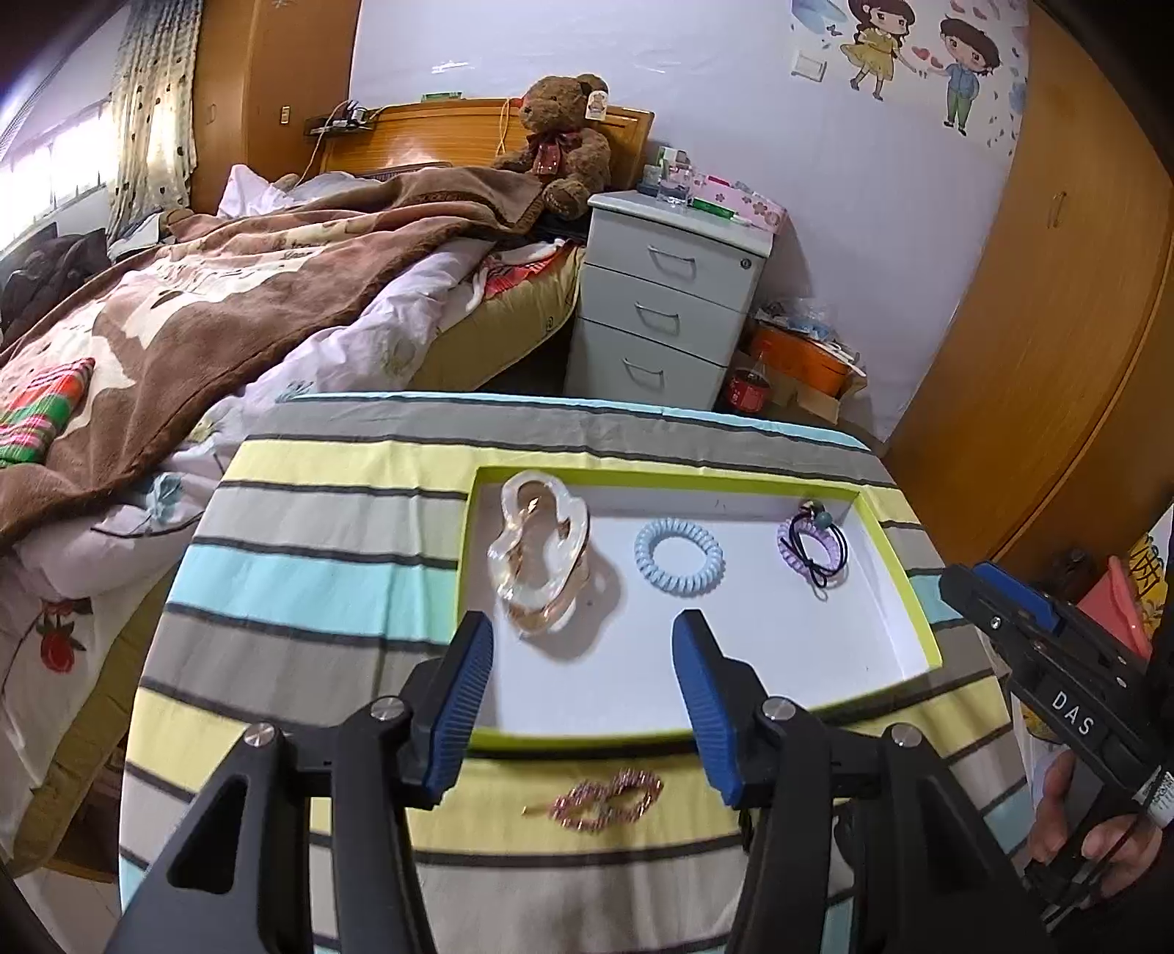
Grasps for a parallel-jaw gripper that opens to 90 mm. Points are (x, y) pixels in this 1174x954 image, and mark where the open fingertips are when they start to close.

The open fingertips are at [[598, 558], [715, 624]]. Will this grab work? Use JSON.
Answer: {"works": false, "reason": "slips"}

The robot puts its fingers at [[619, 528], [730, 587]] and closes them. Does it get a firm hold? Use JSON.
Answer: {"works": true}

